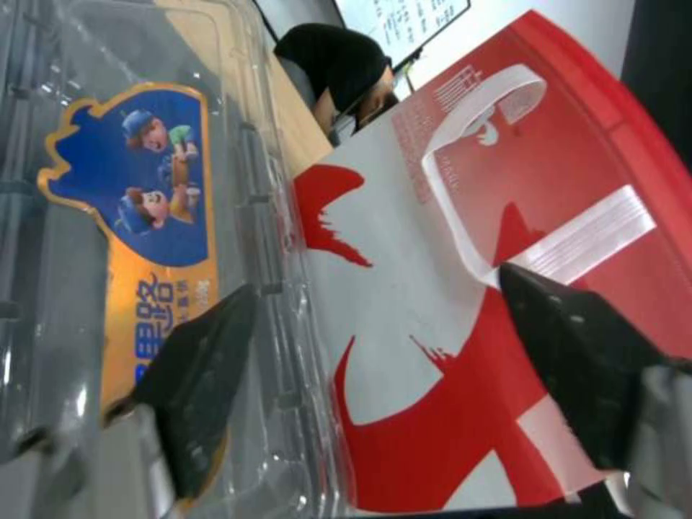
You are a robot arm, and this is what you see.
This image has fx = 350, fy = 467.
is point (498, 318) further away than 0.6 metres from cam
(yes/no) No.
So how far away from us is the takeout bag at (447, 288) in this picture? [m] 0.261 metres.
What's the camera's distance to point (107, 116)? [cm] 21.8 centimetres.
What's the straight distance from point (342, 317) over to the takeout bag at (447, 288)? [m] 0.089 metres.
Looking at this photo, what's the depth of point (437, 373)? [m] 0.251 metres.
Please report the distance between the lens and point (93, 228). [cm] 18.5 centimetres.
